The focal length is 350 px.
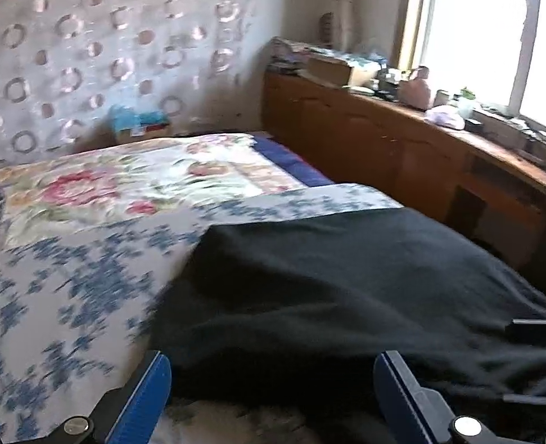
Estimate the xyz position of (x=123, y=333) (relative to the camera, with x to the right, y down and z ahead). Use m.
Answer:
(-0.110, 0.079, 0.230)

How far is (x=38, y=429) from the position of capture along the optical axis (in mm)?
150

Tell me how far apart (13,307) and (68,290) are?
0.05m

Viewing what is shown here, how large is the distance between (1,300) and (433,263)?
0.42 metres

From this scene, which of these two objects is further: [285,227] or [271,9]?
[271,9]

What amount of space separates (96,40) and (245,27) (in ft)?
2.85

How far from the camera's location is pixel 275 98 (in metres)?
2.08

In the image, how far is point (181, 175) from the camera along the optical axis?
1.08m

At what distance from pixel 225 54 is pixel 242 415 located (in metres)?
2.07

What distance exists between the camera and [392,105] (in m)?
1.52

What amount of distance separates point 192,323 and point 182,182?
86.3 cm

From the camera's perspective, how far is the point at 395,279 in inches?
12.31

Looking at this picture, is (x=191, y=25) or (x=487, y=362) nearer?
(x=487, y=362)

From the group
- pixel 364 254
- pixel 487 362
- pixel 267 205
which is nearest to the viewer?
pixel 487 362

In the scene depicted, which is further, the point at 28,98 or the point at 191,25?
the point at 191,25

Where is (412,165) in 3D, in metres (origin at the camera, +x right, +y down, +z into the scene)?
(0.599, -0.257, 1.422)

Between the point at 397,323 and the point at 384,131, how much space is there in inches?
56.61

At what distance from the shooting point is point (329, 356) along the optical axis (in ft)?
0.61

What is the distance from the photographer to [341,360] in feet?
0.60

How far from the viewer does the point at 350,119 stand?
1656 millimetres

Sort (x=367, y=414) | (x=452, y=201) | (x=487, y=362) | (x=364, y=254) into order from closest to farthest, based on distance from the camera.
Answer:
(x=367, y=414)
(x=487, y=362)
(x=364, y=254)
(x=452, y=201)

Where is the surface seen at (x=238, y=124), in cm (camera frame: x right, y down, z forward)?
(-21.6, -62.7, 217.6)

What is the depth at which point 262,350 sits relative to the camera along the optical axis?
192mm
